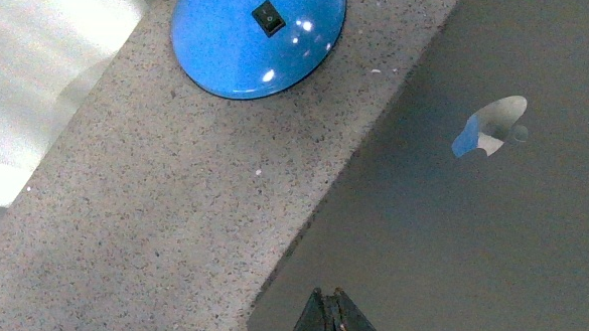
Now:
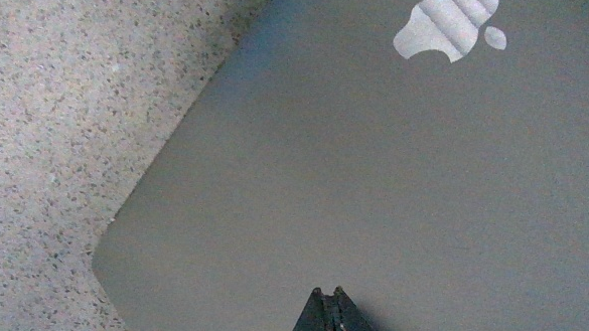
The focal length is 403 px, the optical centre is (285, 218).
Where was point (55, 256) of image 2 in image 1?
[217, 316]
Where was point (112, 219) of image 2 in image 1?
[258, 291]
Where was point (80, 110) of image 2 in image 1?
[232, 204]
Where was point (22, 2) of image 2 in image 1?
[188, 121]
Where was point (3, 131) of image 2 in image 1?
[175, 219]
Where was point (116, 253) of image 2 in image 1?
[263, 317]
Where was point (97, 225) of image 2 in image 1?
[247, 295]
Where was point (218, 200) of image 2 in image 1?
[343, 281]
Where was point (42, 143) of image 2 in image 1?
[205, 229]
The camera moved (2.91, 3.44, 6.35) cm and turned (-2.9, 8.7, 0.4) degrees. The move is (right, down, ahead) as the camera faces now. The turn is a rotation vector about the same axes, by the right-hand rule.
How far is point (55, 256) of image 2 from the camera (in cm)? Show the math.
Same point in image 1: (217, 316)
Lens distortion: small
With the camera's turn undone = (217, 316) rotated by (2.9, -8.7, -0.4) degrees = (154, 299)
Shift in x = 154 - 55 = 99 px
Pixels from centre = 154 - 285 = -131 px
Depth = (focal length * move right - pixels from centre * move ahead) / shift = (403 * 2.91 - (-131) * 6.35) / 99 = (1172.73 - (-831.85)) / 99 = 2004.58 / 99 = 20.2 cm
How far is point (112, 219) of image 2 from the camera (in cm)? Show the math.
Same point in image 1: (258, 291)
Lens distortion: small
With the camera's turn undone = (258, 291) rotated by (2.9, -8.7, -0.4) degrees = (196, 272)
Shift in x = 196 - 112 = 84 px
Pixels from centre = 196 - 285 = -89 px
Depth = (focal length * move right - pixels from centre * move ahead) / shift = (403 * 2.91 - (-89) * 6.35) / 84 = (1172.73 - (-565.15)) / 84 = 1737.88 / 84 = 20.7 cm
